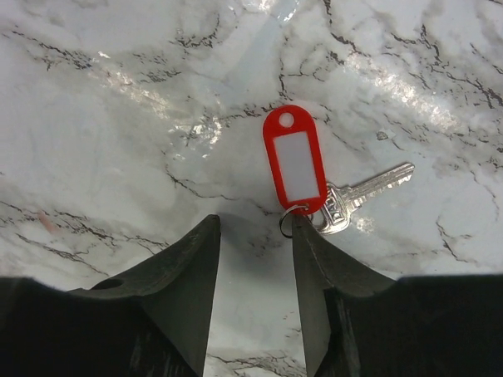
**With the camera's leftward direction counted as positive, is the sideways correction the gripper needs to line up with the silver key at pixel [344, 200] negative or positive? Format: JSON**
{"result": "negative"}

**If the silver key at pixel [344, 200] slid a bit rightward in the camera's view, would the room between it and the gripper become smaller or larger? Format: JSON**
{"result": "larger"}

